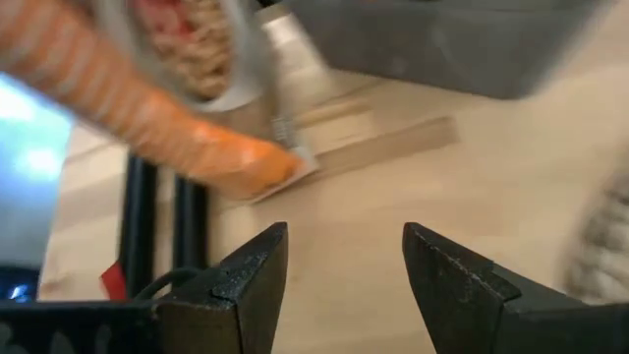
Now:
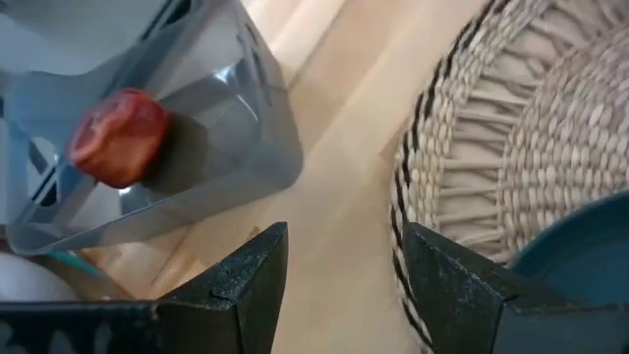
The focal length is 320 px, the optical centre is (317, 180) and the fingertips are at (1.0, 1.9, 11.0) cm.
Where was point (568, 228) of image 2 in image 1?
out of view
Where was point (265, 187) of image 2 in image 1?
[484, 81]
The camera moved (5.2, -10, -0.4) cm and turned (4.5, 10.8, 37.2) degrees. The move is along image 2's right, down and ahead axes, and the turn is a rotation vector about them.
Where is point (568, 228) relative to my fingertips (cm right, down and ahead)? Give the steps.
Match in image 1: out of view, so can't triangulate
Estimated depth ≈ 15.1 cm
Right of the camera ≈ 12.0 cm
Down from the camera ≈ 2.3 cm
Offset = (right, down, depth) − fingertips = (12.0, 2.3, 15.1) − (1.0, 1.9, 11.0) = (11.0, 0.4, 4.1) cm
Between the fingers? no
